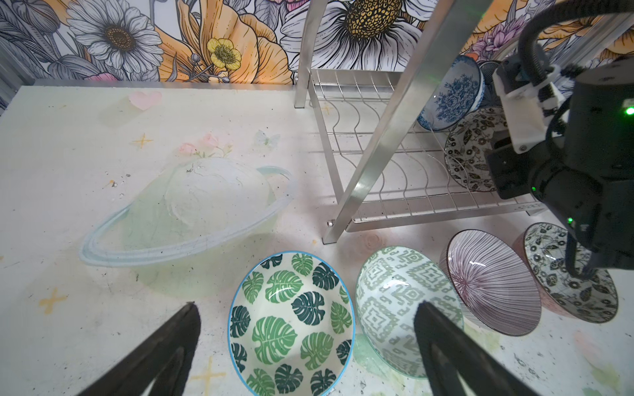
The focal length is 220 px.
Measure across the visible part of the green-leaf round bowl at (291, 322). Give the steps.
Physical size ≈ 12.3 cm
Opposite edges: (228, 323), (354, 323)
Size in the image = 354 − 228 = 126 px
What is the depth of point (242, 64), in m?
0.453
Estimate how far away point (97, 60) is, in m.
0.403
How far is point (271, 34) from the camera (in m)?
0.415
